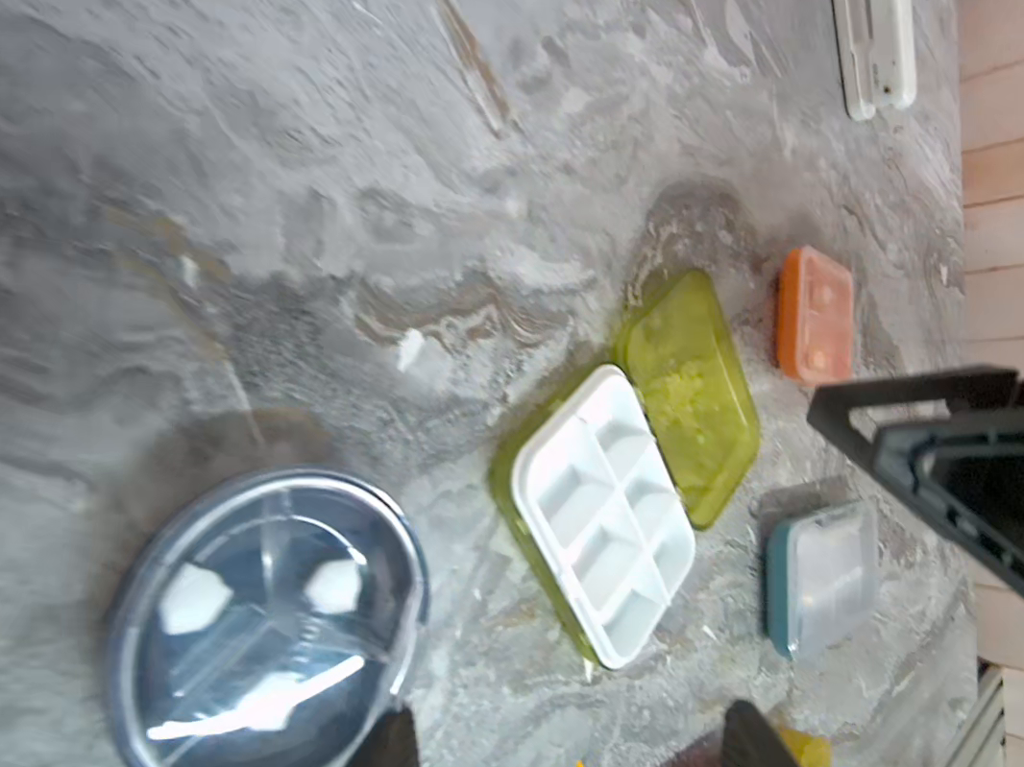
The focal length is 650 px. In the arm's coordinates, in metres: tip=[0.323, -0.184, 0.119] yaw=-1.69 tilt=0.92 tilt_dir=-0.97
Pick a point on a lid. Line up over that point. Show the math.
Lid: at (267, 614)
Where the gripper would land: (304, 607)
Error right in the image ≈ -0.008 m
Error up in the image ≈ -0.001 m
Image right, in the arm's axes = (cos(yaw), sin(yaw)) = (cos(-1.69), sin(-1.69)) = (-0.119, -0.993)
Image up, in the arm's axes = (-sin(yaw), cos(yaw)) = (0.993, -0.119)
Move = error right · image right + error up · image up = -0.008 · (-0.119, -0.993) + (-0.001) · (0.993, -0.119) = (0.000, 0.008) m
Target = tip + move = (0.323, -0.184) + (0.000, 0.008) = (0.323, -0.176) m
Distance to move = √(0.000² + 0.008²) = 0.008 m
Lined up before moving (within 0.02 m)? 0.008 < 0.02, so yes
